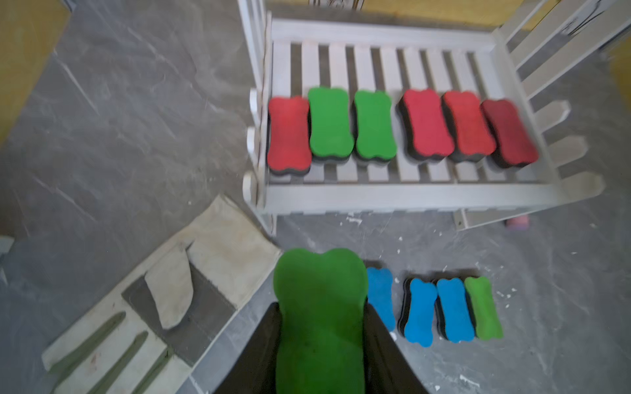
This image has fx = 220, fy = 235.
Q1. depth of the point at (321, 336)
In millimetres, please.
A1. Around 81 millimetres.

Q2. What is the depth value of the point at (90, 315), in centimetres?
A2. Around 26.0 centimetres.

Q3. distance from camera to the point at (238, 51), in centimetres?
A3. Around 41.4 centimetres.

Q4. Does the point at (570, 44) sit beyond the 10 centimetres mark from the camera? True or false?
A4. True.

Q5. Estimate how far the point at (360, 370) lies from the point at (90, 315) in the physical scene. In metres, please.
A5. Around 0.346 metres.

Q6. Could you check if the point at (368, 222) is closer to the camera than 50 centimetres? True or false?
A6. True.

